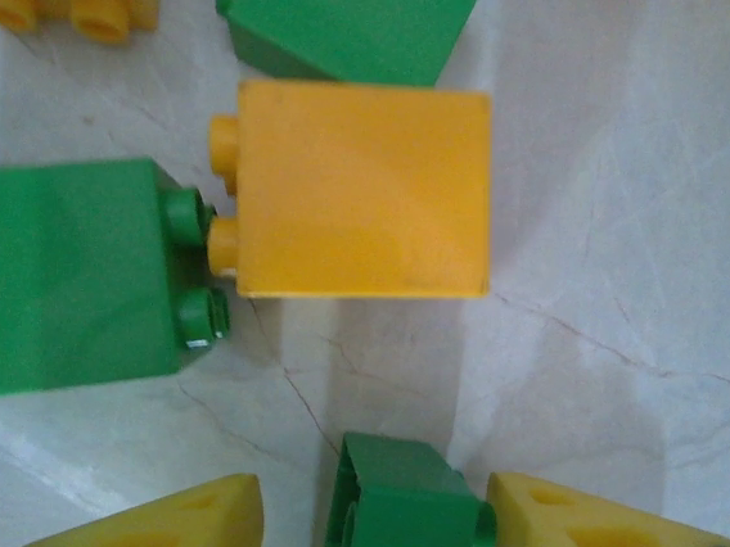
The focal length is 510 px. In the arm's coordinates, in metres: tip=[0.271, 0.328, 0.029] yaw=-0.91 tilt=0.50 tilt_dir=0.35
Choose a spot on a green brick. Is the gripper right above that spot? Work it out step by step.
Green brick: pixel (84, 289)
Spot straight below the gripper: (373, 500)
Gap right in the image ≈ -0.043 m
Gap up in the image ≈ 0.039 m
Image right, in the arm's axes = (cos(yaw), sin(yaw)) = (cos(-0.91), sin(-0.91)) = (0.614, -0.790)
Image up, in the arm's axes = (-sin(yaw), cos(yaw)) = (0.790, 0.614)
Move = gap right × image right + gap up × image up = -0.043 × (0.614, -0.790) + 0.039 × (0.790, 0.614) = (0.004, 0.058) m
Goal = tip + move = (0.271, 0.328) + (0.004, 0.058) = (0.275, 0.386) m
Length of the move = √(0.004² + 0.058²) = 0.058 m
Lined up (within 0.02 m)? 0.058 ≥ 0.02, so no
